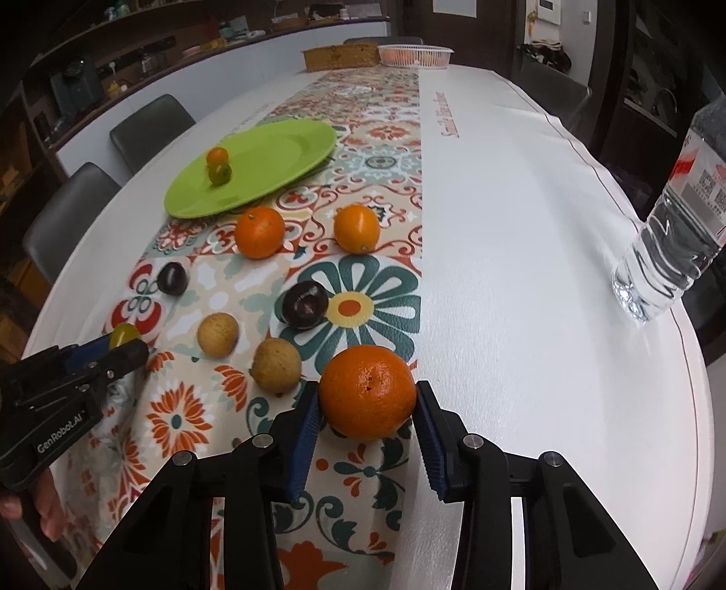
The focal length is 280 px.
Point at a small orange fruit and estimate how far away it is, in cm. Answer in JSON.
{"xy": [366, 384], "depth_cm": 10.2}
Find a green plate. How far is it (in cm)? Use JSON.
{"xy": [268, 156], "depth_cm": 28.9}
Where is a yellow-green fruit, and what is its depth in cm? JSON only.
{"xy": [276, 369], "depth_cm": 13.0}
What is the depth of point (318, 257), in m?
0.197
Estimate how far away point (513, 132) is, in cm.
31.6
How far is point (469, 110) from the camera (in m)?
0.364
